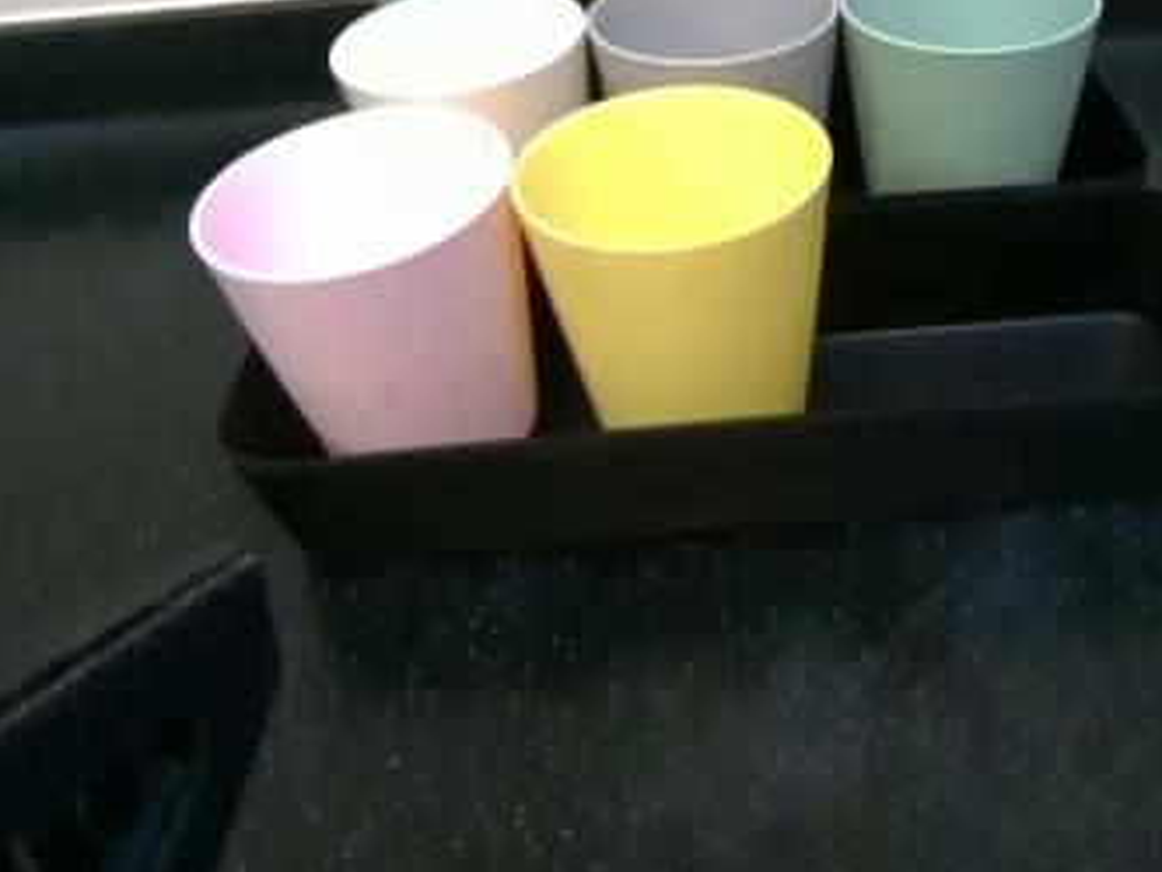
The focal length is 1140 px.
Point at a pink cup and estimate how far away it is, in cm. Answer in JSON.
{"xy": [351, 229], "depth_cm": 29.8}
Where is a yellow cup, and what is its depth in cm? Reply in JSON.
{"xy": [673, 180], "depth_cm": 30.3}
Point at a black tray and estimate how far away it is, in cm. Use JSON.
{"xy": [1051, 348], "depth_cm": 33.3}
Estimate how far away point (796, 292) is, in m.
0.259
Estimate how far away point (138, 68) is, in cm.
49.3
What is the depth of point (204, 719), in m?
0.087
